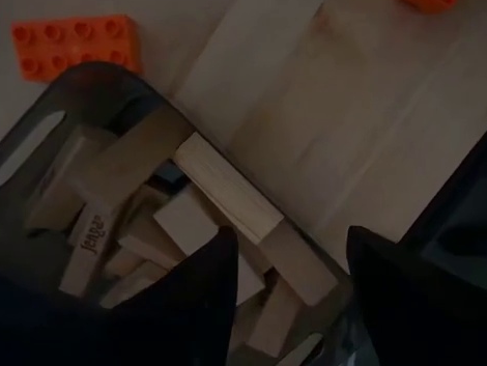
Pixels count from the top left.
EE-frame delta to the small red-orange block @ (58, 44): Left 129 mm; up 65 mm; forward 109 mm
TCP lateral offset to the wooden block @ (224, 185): Left 32 mm
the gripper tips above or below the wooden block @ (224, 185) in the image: Below
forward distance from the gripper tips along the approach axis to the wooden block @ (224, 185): 73 mm
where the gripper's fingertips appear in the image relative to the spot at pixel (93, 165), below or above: Below
